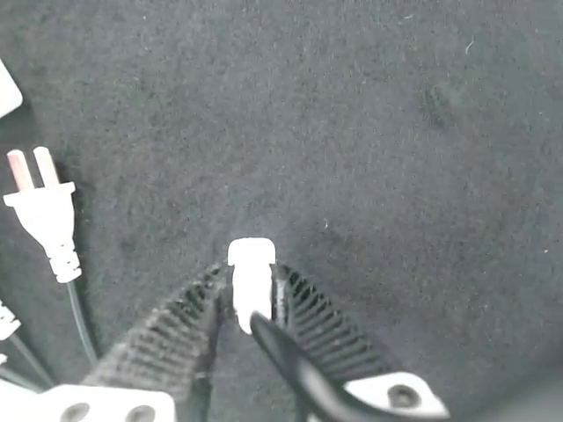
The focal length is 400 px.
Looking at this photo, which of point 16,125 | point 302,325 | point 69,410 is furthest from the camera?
point 16,125

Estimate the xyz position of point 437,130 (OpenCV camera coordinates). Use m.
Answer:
(0.072, -0.034, 0.180)

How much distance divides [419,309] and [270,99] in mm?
115

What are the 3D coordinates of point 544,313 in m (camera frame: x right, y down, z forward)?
(0.126, 0.051, 0.187)

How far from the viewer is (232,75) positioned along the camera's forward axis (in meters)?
0.171

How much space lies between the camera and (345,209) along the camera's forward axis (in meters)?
0.178

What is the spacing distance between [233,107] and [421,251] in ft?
0.347

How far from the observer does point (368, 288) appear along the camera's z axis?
18.0 cm

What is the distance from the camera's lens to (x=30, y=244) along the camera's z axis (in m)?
0.167

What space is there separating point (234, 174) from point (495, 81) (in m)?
0.125

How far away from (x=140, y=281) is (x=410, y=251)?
12.0cm

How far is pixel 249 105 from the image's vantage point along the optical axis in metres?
0.173

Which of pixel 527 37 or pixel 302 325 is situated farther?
pixel 527 37

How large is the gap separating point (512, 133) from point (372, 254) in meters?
0.084

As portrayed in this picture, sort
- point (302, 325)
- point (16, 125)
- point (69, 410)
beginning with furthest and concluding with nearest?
point (16, 125), point (302, 325), point (69, 410)

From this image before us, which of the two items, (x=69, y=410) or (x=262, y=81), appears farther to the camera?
(x=262, y=81)

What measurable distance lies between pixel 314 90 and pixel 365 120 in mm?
26

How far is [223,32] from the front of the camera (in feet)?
0.559

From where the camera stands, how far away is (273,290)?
0.118m

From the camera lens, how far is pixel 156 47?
168 mm

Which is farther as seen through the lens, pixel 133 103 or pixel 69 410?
pixel 133 103

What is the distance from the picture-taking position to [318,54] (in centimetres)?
17.4

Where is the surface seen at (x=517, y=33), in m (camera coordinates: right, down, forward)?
(0.109, -0.077, 0.180)
